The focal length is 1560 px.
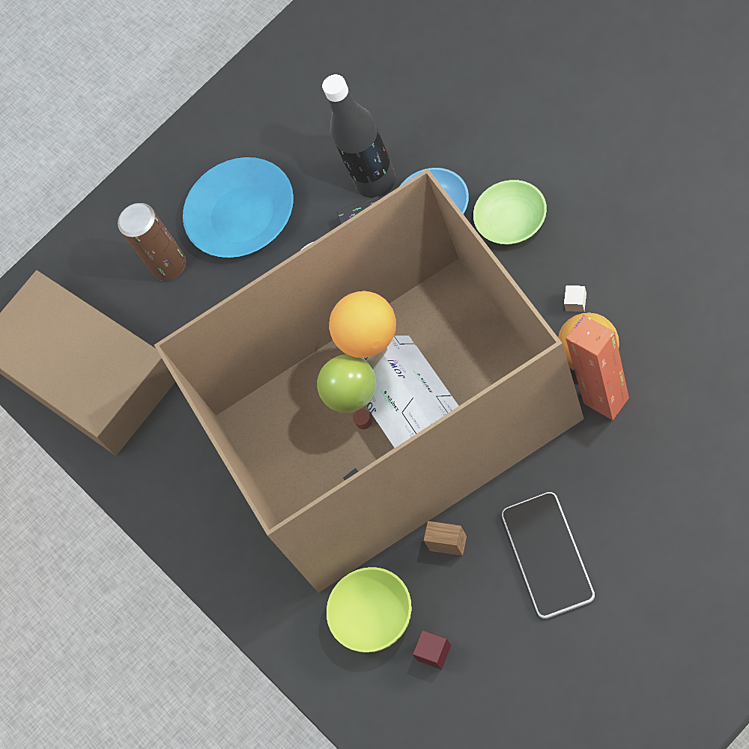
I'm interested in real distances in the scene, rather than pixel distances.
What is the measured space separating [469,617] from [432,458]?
212mm

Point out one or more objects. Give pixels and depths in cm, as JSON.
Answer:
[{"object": "box", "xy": [598, 366], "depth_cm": 182.0}, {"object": "block", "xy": [574, 298], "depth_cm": 201.9}]

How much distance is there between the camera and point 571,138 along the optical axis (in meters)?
2.148

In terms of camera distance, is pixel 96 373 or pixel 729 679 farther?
pixel 96 373

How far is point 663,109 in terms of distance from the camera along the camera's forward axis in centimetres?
213.3

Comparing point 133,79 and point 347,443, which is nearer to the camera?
point 347,443

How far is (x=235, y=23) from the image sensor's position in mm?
3486

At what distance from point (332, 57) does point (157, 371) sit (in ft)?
1.848

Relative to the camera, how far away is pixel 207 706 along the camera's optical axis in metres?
2.823

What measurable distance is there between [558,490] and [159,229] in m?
0.646

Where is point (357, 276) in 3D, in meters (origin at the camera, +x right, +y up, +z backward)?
(-0.022, 0.127, -2.010)

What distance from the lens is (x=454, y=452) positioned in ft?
6.055

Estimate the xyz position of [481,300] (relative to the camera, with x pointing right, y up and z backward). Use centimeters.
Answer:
(14.3, 9.8, -207.0)

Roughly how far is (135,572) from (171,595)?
89 millimetres

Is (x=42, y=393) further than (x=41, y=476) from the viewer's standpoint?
No

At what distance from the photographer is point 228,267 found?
7.183 feet

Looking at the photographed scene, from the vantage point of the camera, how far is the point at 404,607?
190.5 centimetres

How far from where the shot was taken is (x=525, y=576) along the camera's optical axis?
6.202 feet
